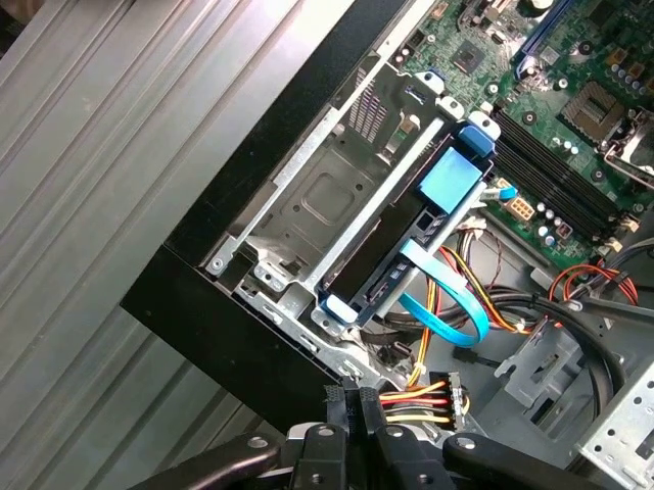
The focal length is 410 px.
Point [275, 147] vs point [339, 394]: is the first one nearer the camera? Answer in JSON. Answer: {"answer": false}
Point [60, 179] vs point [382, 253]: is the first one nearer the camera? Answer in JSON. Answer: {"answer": false}
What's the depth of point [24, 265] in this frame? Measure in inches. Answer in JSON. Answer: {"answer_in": 14.2}
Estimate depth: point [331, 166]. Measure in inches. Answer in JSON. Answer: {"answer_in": 13.8}
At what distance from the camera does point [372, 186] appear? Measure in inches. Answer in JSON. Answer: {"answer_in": 13.8}
